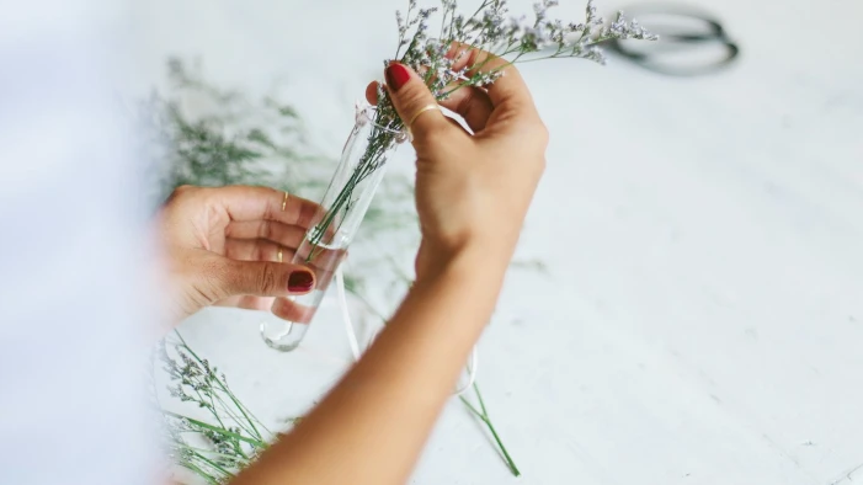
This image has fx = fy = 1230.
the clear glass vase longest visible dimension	0.14 meters
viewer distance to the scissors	1.05 meters
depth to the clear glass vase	0.68 meters
